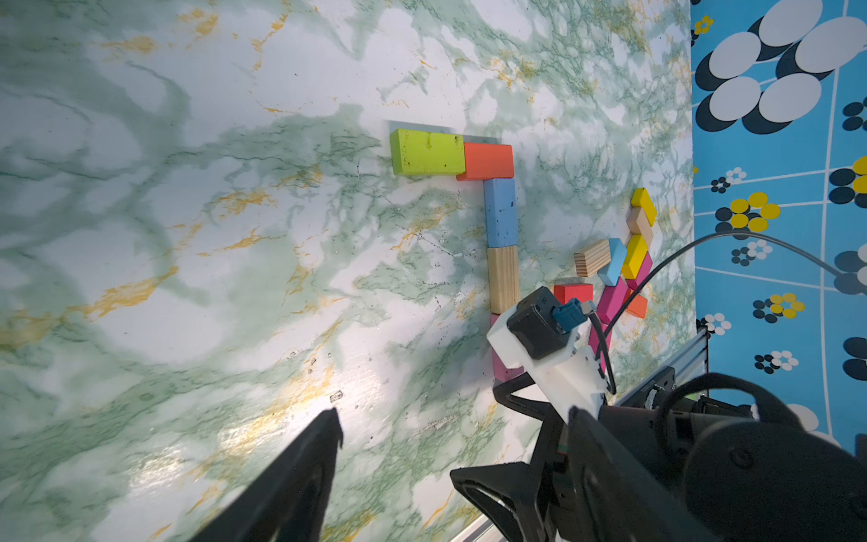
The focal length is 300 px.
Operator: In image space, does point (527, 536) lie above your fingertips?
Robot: no
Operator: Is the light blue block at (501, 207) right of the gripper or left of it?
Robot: right
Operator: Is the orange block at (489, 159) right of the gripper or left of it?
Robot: right
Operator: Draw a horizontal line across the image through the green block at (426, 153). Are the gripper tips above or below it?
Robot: below
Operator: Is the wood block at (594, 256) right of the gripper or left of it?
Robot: right
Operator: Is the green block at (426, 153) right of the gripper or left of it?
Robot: left
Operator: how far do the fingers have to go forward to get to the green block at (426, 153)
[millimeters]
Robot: 180
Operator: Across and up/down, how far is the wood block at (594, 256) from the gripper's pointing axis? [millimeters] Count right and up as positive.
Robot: 185, -88
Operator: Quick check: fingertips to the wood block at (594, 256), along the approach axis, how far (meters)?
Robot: 0.278
